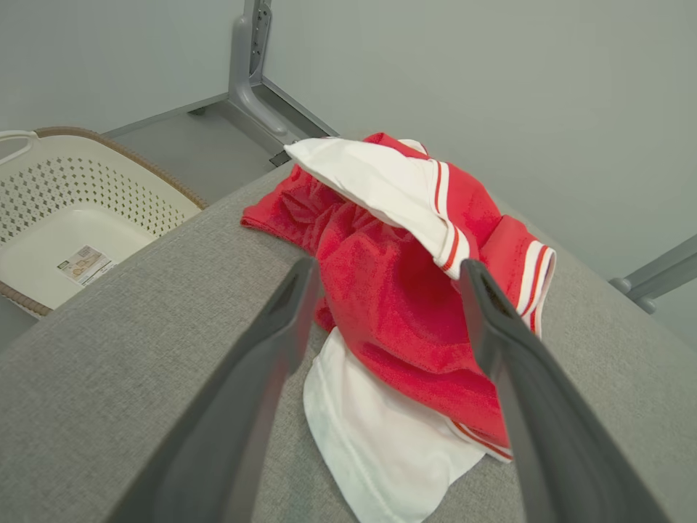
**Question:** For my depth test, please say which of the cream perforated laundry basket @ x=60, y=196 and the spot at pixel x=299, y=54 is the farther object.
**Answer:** spot at pixel x=299, y=54

